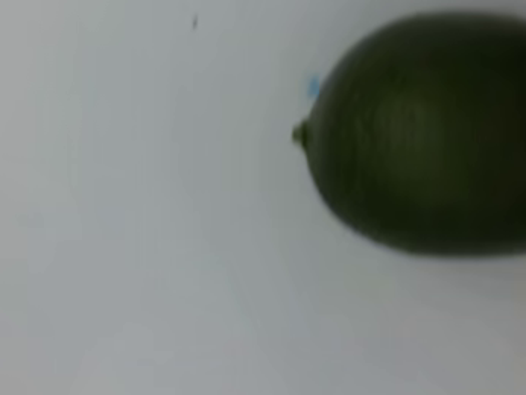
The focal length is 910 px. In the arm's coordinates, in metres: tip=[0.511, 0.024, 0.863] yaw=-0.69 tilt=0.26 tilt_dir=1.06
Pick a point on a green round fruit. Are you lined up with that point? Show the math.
Green round fruit: pixel (462, 134)
Spot straight below the gripper: (258, 165)
Error right in the picture ~ 0.041 m
Error up in the picture ~ 0.020 m
Picture right, in the arm's axes = (cos(yaw), sin(yaw)) = (cos(-0.69), sin(-0.69)) = (0.771, -0.637)
Picture up, in the arm's axes = (-sin(yaw), cos(yaw)) = (0.637, 0.771)
Move = error right * picture right + error up * picture up = 0.041 * (0.771, -0.637) + 0.020 * (0.637, 0.771) = (0.044, -0.011) m
New position = tip + move = (0.511, 0.024) + (0.044, -0.011) = (0.555, 0.013) m
Distance to move = sqrt(0.044**2 + (-0.011)**2) = 0.045 m
Lined up (within 0.02 m)? 0.045 >= 0.02, so no
